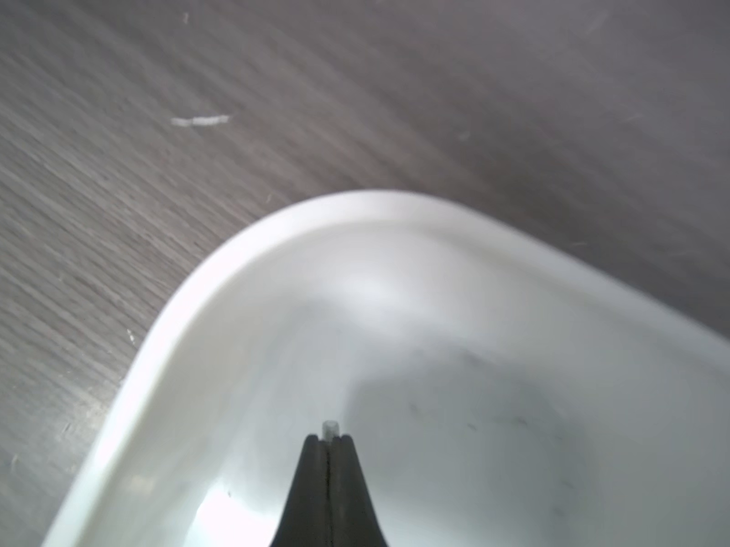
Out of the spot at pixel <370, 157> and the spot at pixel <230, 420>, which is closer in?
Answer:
the spot at pixel <230, 420>
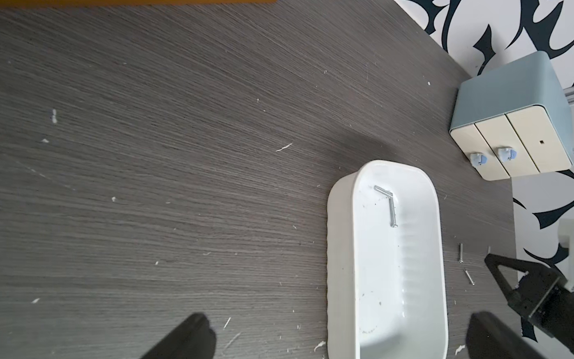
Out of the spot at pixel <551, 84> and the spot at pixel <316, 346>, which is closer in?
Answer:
the spot at pixel <316, 346>
